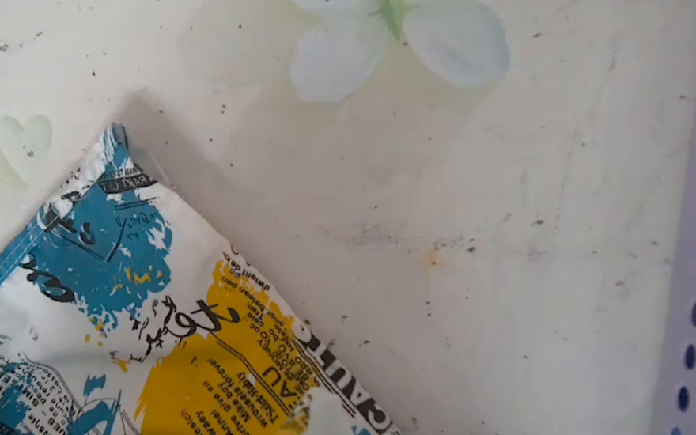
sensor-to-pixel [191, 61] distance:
9.8 in
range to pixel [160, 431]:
9.9 in
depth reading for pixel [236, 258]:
9.6 in
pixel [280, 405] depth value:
9.9 in
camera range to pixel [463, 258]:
9.9 in
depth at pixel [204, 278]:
9.7 in
